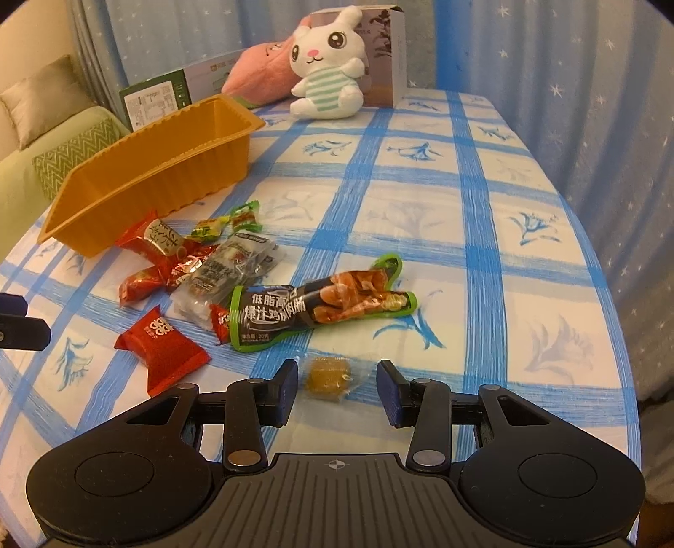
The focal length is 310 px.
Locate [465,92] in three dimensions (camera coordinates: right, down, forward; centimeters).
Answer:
(28.6, -44.5, 55.7)

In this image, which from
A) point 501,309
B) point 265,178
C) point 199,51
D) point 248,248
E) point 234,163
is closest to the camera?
point 501,309

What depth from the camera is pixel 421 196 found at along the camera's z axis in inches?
10.96

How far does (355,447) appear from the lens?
0.146 meters

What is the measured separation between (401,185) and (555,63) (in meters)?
0.521

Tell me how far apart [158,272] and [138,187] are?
0.317 feet

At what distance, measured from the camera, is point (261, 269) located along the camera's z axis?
0.226 meters

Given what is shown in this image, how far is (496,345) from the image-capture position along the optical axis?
0.174 meters

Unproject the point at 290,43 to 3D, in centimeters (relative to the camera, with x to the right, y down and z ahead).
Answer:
(-8.1, -44.1, 42.8)

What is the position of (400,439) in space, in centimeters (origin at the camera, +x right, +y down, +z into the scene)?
(3.3, 7.5, 14.6)

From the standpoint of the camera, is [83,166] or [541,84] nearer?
[83,166]

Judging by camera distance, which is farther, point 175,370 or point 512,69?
point 512,69

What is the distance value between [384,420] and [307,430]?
4.1cm

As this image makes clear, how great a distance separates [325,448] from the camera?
0.147 m

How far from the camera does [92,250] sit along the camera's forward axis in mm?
271

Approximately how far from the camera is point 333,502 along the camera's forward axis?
0.046 m

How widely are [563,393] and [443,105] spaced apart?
522 millimetres

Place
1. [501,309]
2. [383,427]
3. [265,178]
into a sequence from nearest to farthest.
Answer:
[383,427] < [501,309] < [265,178]

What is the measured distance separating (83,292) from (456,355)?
1.099ft

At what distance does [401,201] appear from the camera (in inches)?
10.84

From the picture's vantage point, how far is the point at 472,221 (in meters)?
0.251

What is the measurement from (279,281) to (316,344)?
0.061m

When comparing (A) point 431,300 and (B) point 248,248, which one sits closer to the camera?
(A) point 431,300
